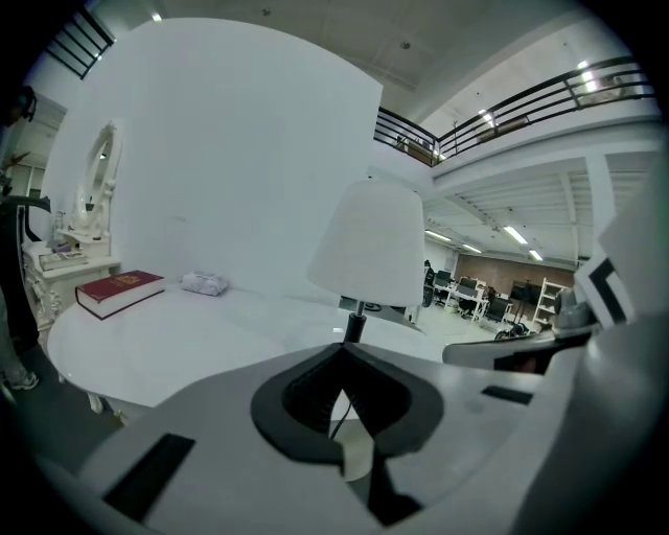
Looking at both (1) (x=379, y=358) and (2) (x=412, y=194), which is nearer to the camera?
(1) (x=379, y=358)

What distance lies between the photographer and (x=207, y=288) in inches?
19.24

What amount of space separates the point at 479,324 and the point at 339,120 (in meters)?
5.43

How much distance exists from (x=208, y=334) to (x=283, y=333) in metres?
0.20

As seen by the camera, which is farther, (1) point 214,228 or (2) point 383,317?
(2) point 383,317

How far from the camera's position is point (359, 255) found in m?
0.20

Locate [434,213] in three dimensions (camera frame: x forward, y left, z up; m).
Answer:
(3.837, -2.663, 1.446)

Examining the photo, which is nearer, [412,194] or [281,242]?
[412,194]

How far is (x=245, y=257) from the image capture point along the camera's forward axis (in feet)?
2.02

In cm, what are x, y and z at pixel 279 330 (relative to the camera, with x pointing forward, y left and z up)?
(42.3, 16.6, -18.7)

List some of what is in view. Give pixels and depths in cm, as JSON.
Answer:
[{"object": "shade", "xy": [368, 247], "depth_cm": 20.4}]

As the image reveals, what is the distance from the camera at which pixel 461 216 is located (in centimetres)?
331.2

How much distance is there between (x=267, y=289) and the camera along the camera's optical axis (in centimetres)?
65.9

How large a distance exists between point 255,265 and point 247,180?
0.37 meters

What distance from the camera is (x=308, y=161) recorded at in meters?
0.61

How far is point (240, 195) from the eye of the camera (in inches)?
22.51

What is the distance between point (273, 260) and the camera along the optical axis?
64.8 centimetres

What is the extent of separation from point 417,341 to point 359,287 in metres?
0.47
